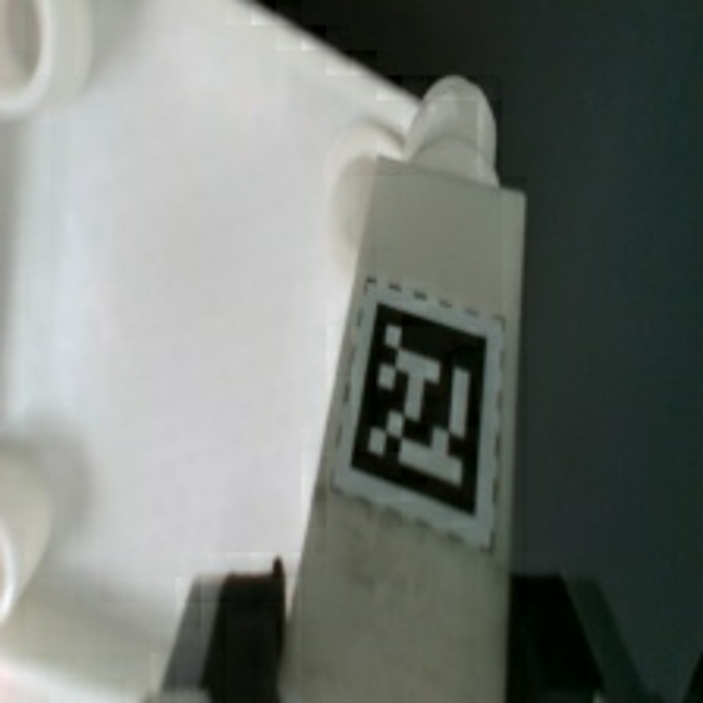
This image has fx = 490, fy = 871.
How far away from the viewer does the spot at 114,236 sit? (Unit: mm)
183 millimeters
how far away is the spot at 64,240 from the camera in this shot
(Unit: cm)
18.2 centimeters
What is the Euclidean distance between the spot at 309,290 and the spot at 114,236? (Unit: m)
0.072 meters
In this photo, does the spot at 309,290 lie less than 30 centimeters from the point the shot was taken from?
yes
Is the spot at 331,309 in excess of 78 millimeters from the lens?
yes
